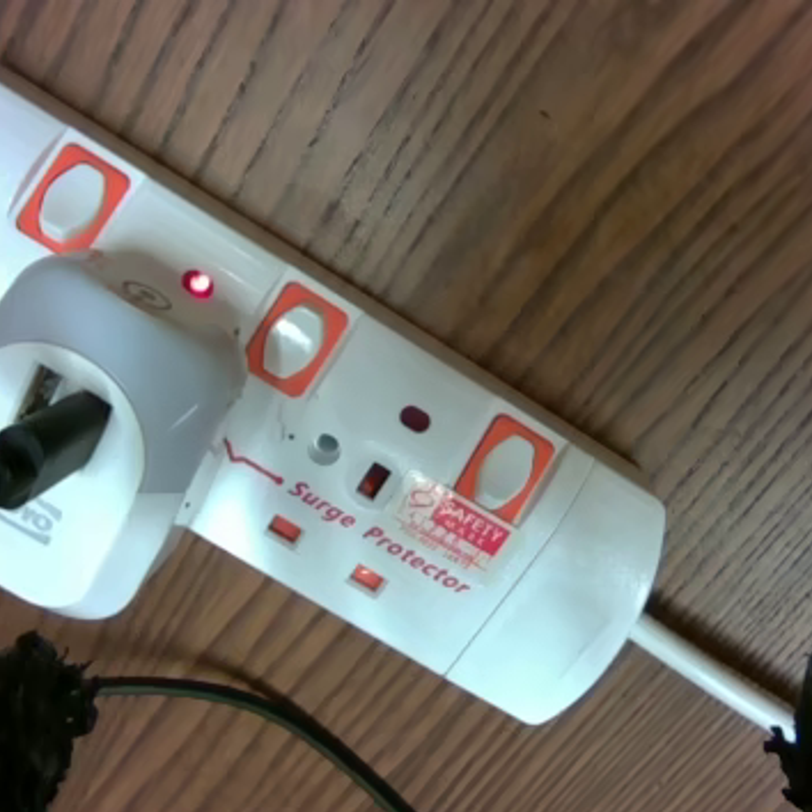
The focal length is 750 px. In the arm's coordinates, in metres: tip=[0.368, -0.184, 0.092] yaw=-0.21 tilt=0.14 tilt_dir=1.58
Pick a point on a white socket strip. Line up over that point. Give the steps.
White socket strip: pixel (397, 489)
Spot straight below the gripper: (453, 472)
Offset right in the picture ≈ -0.012 m
Offset up in the picture ≈ -0.005 m
Picture right, in the arm's axes = (cos(yaw), sin(yaw)) = (cos(-0.21), sin(-0.21)) = (0.978, -0.208)
Picture up, in the arm's axes = (-sin(yaw), cos(yaw)) = (0.208, 0.978)
Move = offset right × picture right + offset up × picture up = -0.012 × (0.978, -0.208) + (-0.005) × (0.208, 0.978) = (-0.013, -0.002) m
Target = tip + move = (0.368, -0.184) + (-0.013, -0.002) = (0.355, -0.186) m
Length of the move = √((-0.013)² + (-0.002)²) = 0.013 m
Lined up already (within 0.02 m)? 0.013 < 0.02, so yes
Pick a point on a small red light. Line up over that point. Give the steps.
Small red light: pixel (196, 278)
Spot straight below the gripper: (453, 472)
Offset right in the picture ≈ -0.055 m
Offset up in the picture ≈ 0.041 m
Picture right, in the arm's axes = (cos(yaw), sin(yaw)) = (cos(-0.21), sin(-0.21)) = (0.978, -0.208)
Picture up, in the arm's axes = (-sin(yaw), cos(yaw)) = (0.208, 0.978)
Move = offset right × picture right + offset up × picture up = -0.055 × (0.978, -0.208) + 0.041 × (0.208, 0.978) = (-0.045, 0.052) m
Target = tip + move = (0.368, -0.184) + (-0.045, 0.052) = (0.323, -0.132) m
Length of the move = √((-0.045)² + 0.052²) = 0.069 m
Lined up already (within 0.02 m)? 0.069 ≥ 0.02, so no
